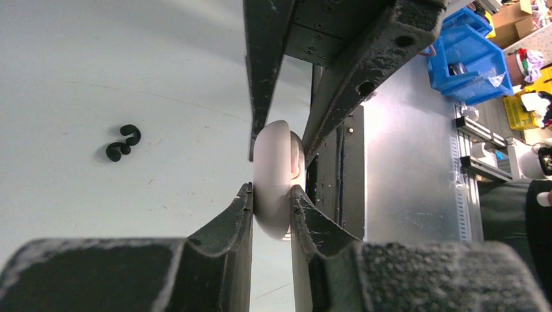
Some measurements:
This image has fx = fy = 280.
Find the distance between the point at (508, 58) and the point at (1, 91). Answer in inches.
Roughly 149.2 in in a straight line.
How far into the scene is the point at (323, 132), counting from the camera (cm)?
It's roughly 16.7 cm from the lens.
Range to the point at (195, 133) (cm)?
It's roughly 40.2 cm from the lens.
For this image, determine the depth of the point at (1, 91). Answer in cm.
Maybe 30.0 cm.
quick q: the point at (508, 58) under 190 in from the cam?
Yes.
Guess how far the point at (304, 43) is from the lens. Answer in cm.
Roughly 16.6 cm from the viewpoint.
